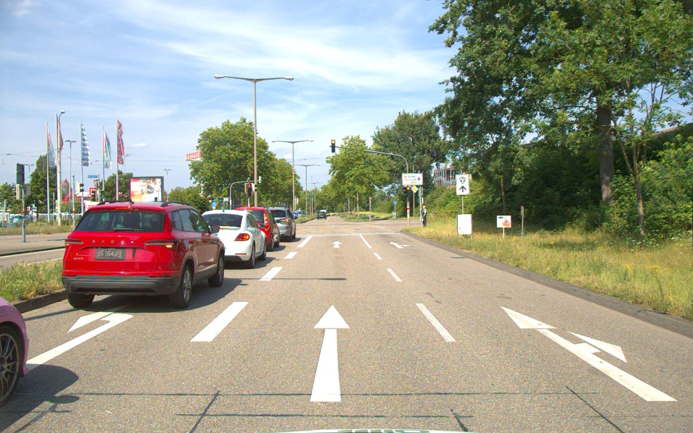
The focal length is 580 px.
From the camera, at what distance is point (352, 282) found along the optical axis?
12.7 meters

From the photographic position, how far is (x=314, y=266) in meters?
16.0

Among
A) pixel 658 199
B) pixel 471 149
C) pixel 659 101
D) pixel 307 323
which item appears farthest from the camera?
pixel 471 149

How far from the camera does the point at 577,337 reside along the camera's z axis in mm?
7134

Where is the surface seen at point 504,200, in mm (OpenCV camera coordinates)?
(8100, -638, 31046)

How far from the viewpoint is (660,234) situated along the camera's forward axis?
19.3 m

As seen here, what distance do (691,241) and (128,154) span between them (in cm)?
5312

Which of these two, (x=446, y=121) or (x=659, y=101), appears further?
(x=446, y=121)

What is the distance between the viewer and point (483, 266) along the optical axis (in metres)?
16.5

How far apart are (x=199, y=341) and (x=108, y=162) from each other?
243 ft

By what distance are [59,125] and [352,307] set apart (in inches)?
2253

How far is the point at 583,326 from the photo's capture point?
7873 mm

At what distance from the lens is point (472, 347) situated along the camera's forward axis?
659cm

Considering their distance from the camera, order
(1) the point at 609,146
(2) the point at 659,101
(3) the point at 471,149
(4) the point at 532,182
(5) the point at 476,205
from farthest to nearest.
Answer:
(5) the point at 476,205 > (4) the point at 532,182 > (3) the point at 471,149 > (1) the point at 609,146 > (2) the point at 659,101

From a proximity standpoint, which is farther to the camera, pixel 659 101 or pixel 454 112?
pixel 454 112

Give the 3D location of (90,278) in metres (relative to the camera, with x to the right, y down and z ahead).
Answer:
(-3.73, 0.89, 8.29)

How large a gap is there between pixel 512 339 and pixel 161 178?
62.2 m

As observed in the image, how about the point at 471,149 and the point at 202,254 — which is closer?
the point at 202,254

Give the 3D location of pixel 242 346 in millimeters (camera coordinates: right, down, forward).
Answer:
(-1226, 1430, 6526)

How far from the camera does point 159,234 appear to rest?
8.48m

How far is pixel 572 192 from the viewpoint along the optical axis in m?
31.8

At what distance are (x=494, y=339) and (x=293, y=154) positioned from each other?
70059mm

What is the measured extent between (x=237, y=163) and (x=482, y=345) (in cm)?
7308
